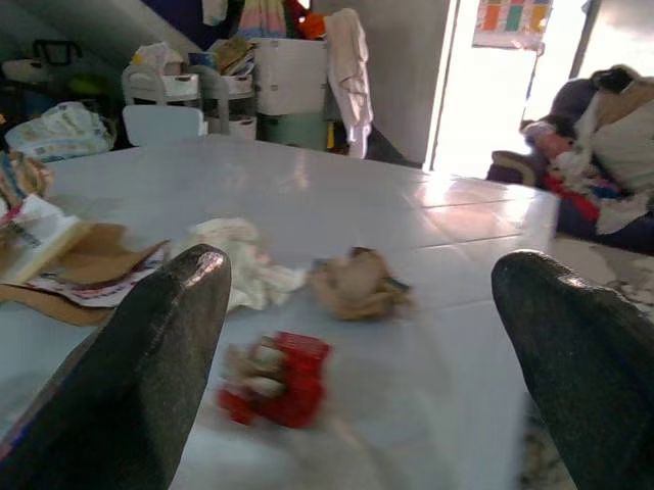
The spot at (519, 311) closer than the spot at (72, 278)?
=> Yes
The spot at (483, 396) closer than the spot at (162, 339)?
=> No
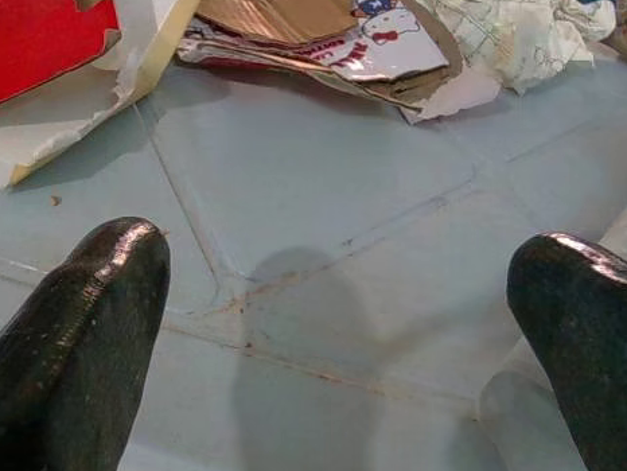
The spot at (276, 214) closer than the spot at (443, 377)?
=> No
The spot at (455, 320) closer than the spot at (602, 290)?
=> No
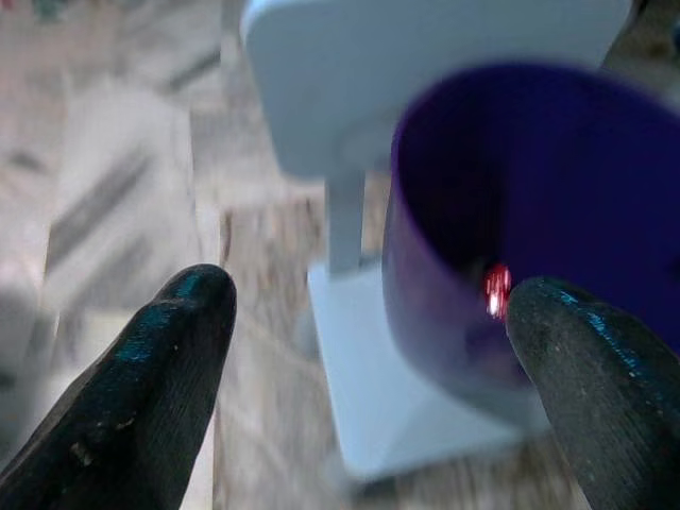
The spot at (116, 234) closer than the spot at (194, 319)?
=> No
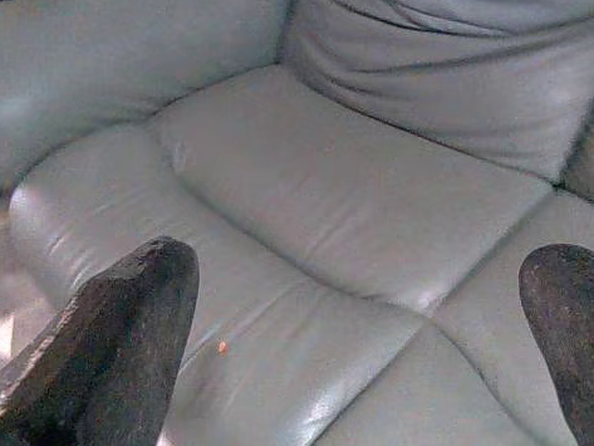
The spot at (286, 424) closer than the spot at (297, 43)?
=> Yes
